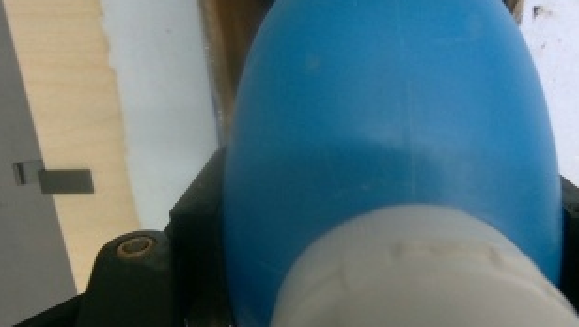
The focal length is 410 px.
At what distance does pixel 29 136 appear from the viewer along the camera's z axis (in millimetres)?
1065

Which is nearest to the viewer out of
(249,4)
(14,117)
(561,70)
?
(249,4)

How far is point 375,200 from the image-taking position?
0.064m

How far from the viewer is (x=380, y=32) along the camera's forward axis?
2.70 inches

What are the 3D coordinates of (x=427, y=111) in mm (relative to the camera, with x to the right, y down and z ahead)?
(23, -8, 65)

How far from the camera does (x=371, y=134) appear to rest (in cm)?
6.5

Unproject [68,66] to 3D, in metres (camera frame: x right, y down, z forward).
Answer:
(-0.170, -0.076, 0.328)

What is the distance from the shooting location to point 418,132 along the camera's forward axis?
0.065 metres

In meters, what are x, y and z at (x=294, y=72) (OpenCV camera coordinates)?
(0.001, -0.016, 0.072)

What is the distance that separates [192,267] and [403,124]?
4.7 centimetres

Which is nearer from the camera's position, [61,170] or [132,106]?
[132,106]

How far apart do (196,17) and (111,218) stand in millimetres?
187

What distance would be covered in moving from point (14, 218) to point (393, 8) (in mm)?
1314

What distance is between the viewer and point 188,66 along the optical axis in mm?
309

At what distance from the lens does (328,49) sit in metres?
0.070

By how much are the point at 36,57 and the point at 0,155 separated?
92.7cm

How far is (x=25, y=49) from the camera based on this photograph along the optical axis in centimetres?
33.0

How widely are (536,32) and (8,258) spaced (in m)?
1.349

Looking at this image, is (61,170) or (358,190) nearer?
(358,190)

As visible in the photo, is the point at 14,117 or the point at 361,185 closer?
the point at 361,185

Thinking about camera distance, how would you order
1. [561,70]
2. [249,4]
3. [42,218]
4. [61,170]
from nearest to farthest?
[249,4] → [561,70] → [61,170] → [42,218]

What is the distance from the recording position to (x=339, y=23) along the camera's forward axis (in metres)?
0.071

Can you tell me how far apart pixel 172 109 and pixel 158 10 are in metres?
0.073
